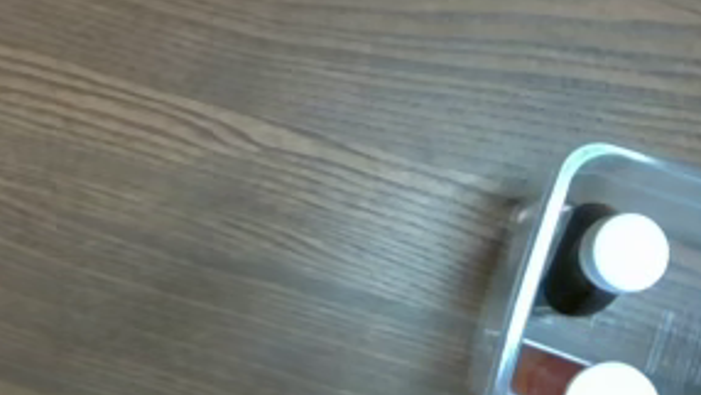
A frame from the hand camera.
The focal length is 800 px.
depth to the spot at column 339, row 131 (cm) = 41
depth to the spot at column 3, row 239 (cm) = 40
depth to the spot at column 361, row 268 (cm) = 41
depth to the spot at column 322, row 381 (cm) = 40
